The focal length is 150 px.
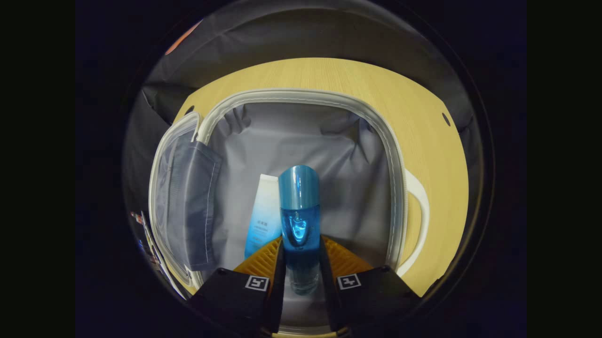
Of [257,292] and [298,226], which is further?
[298,226]

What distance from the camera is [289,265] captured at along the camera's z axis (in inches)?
4.64

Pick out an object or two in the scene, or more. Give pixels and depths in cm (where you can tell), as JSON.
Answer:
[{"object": "suitcase", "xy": [329, 99]}, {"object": "blue bottle", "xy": [299, 220], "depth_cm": 11.4}, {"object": "white handle", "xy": [424, 213]}]

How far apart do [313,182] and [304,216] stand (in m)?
0.030

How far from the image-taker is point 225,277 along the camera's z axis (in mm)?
65

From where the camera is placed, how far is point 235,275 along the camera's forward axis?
69 mm

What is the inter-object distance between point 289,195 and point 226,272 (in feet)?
0.255

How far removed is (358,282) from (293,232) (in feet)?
0.221

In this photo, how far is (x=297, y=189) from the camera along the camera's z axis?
112 millimetres

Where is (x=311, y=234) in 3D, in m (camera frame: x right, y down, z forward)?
(0.010, 0.047, 0.116)

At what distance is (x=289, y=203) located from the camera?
4.59 inches

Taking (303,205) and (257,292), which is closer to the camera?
(257,292)

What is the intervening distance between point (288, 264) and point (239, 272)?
0.051m

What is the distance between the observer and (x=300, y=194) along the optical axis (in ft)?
0.369

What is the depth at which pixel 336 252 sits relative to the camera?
0.345ft

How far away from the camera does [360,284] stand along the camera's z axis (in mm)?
60

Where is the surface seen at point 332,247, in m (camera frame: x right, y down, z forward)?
(0.028, 0.060, 0.114)
